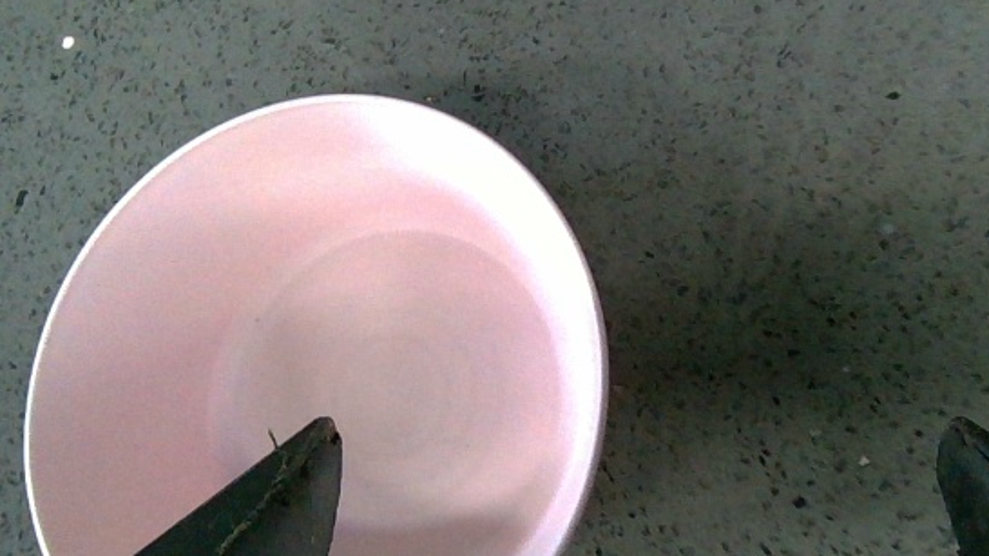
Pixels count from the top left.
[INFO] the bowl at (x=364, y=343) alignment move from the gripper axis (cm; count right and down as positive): -6.3, 3.7
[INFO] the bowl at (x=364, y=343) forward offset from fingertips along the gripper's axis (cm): 7.5
